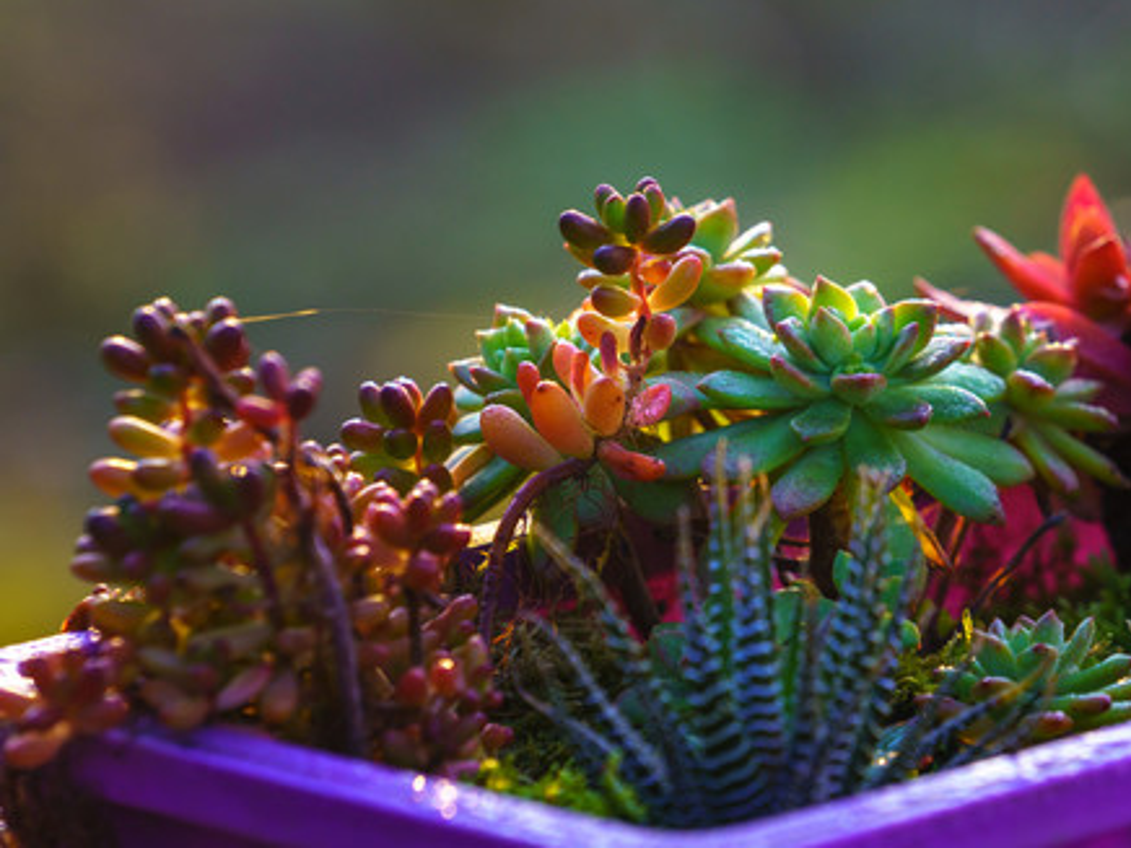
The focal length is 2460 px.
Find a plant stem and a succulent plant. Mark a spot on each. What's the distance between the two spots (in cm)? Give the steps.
Plant stem: at (330, 605), depth ≈ 36.4 cm
Succulent plant: at (753, 685), depth ≈ 36.9 cm
Gap in the image plane ≈ 6.4 cm
Depth gap = 36.9 - 36.4 = 0.5 cm
Distance = √(gap in the image plane² + depth gap²) = √(6.4² + 0.5²) = 6.4 cm
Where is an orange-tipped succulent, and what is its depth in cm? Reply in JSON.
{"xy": [574, 416], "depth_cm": 42.1}
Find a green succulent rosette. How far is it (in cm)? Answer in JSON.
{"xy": [852, 400], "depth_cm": 42.4}
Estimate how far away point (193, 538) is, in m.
0.36
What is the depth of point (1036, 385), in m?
0.45
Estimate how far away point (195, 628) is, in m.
0.38
